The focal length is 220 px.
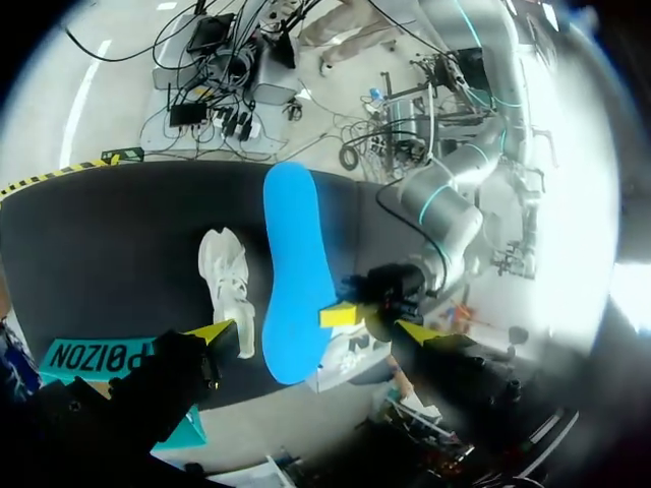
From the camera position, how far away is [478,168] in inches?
13.56

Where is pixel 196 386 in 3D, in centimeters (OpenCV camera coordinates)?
(-4.6, 5.3, 5.9)

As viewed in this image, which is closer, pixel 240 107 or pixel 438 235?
pixel 438 235

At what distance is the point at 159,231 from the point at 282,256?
34.3 centimetres

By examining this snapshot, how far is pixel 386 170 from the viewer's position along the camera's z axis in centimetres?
178.2

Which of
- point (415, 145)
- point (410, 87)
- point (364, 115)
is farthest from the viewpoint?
point (410, 87)

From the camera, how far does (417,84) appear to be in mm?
2037

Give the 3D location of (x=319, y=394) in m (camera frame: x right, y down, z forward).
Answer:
(0.014, 1.602, 1.921)

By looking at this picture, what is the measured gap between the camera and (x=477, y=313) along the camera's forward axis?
339.4 cm

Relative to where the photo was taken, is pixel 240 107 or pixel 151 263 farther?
pixel 240 107

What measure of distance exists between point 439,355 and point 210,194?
48.2cm

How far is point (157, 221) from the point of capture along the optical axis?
360 millimetres

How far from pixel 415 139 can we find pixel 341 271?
157.9 cm

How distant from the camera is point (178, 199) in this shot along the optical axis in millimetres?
382

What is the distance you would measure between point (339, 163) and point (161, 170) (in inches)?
53.13

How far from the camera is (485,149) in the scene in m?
0.34

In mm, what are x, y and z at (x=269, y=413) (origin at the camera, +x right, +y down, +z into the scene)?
(-485, 1633, 1597)

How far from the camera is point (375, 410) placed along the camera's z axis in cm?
259.1

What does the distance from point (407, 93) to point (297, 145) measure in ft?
4.25

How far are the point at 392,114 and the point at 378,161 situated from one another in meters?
0.55

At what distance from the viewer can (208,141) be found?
90.5 cm

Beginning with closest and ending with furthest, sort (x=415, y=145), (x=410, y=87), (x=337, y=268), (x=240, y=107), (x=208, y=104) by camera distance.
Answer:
(x=337, y=268), (x=208, y=104), (x=240, y=107), (x=415, y=145), (x=410, y=87)

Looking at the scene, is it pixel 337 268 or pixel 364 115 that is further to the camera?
pixel 364 115
